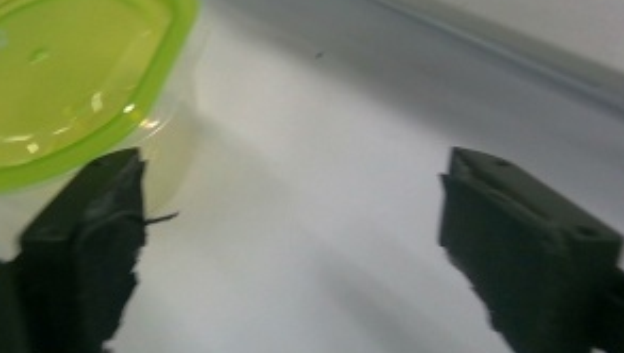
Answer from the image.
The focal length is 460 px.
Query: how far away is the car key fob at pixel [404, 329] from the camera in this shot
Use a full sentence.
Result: I can't find the car key fob in this picture.
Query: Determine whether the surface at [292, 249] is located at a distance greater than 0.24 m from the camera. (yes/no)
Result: no
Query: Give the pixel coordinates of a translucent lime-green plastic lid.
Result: [33, 66]
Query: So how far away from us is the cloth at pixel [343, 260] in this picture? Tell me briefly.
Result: I can't see the cloth here.
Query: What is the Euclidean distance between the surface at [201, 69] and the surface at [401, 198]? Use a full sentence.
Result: The segment joining the surface at [201, 69] and the surface at [401, 198] has a length of 0.110 m.
